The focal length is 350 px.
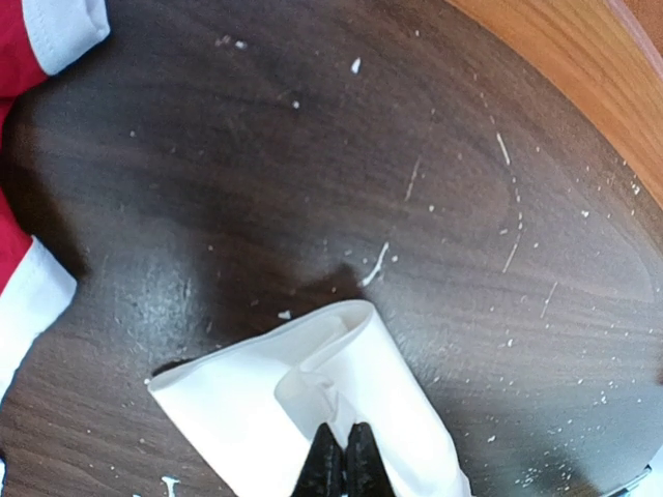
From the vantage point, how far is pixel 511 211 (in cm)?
12.3

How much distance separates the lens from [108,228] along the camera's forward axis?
89 mm

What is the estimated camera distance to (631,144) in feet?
0.373

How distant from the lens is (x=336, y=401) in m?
0.108

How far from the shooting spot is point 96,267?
0.091 m

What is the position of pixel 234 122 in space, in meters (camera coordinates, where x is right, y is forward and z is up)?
(-0.030, 0.090, 0.038)

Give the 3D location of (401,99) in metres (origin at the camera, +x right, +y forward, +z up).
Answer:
(0.019, 0.100, 0.049)

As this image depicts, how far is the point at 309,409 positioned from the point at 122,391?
71 millimetres

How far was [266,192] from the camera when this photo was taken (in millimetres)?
99

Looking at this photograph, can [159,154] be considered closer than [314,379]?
Yes

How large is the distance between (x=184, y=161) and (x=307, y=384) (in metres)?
0.079

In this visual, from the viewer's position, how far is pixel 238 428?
11.4cm

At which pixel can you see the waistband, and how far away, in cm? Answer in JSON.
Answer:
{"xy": [259, 404], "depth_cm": 11.3}

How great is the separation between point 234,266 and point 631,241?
0.675 ft

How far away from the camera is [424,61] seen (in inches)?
3.83

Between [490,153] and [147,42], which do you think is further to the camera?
[490,153]

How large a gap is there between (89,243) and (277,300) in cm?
6.4
